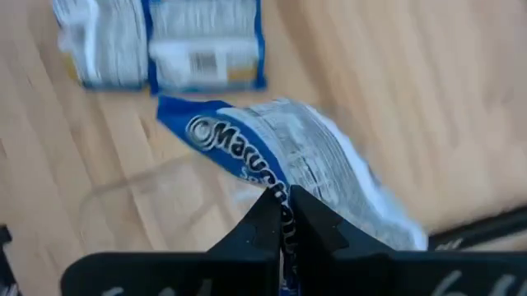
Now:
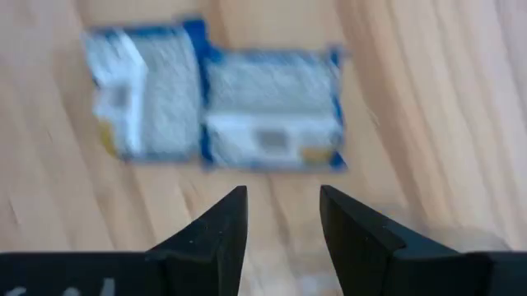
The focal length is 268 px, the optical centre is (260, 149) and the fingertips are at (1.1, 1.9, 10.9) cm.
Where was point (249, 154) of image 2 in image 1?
[186, 78]
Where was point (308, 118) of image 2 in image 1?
[232, 42]
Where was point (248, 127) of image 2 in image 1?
[183, 54]
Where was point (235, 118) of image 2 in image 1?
[172, 46]
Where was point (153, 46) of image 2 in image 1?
out of view
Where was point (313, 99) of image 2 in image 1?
[235, 27]
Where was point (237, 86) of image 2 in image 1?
[170, 18]
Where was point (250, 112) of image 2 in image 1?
[184, 40]
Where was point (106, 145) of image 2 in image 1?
[73, 77]
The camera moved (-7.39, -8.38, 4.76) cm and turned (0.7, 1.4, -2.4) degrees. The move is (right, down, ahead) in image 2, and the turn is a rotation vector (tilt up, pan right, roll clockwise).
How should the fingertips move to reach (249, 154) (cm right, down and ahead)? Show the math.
Match in image 1: (186, 78)
Lens distortion: small
Without the rotation = (186, 78) rotated by (-0.7, -1.4, 2.4) degrees = (182, 78)
Parallax in y = 78 - 154 = -76 px
Pixels from centre = 78 - 149 = -71 px
Depth = (focal length * move down - pixels from centre * move ahead) / parallax = (268 * (-8.38) - (-71) * 4.76) / (-76) = (-2245.84 - (-337.96)) / (-76) = -1907.88 / (-76) = 25.1 cm
Right of the camera = (x - centre x) * depth / focal length = (249 - 260) * 25.1 / 268 = -1.0 cm
Down from the camera = (y - centre y) * depth / focal length = (154 - 149) * 25.1 / 268 = 0.5 cm
Offset = (right, down, depth) - fingertips = (-1.0, 0.5, 25.1) - (1.1, 1.9, 10.9) = (-2.1, -1.4, 14.2) cm
Is that point where the fingertips would close? no
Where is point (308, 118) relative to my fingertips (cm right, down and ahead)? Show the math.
Match in image 1: (232, 42)
Lens distortion: small
Without the rotation = (232, 42) rotated by (-0.7, -1.4, 2.4) degrees = (230, 44)
Parallax in x = 230 - 308 = -78 px
Pixels from centre = 230 - 260 = -30 px
Depth = (focal length * move right - pixels from centre * move ahead) / parallax = (268 * (-7.39) - (-30) * 4.76) / (-78) = (-1980.52 - (-142.8)) / (-78) = -1837.72 / (-78) = 23.6 cm
Right of the camera = (x - centre x) * depth / focal length = (308 - 260) * 23.6 / 268 = 4.2 cm
Down from the camera = (y - centre y) * depth / focal length = (118 - 149) * 23.6 / 268 = -2.7 cm
Offset = (right, down, depth) - fingertips = (4.2, -2.7, 23.6) - (1.1, 1.9, 10.9) = (3.1, -4.6, 12.7) cm
Is that point where the fingertips would close? no
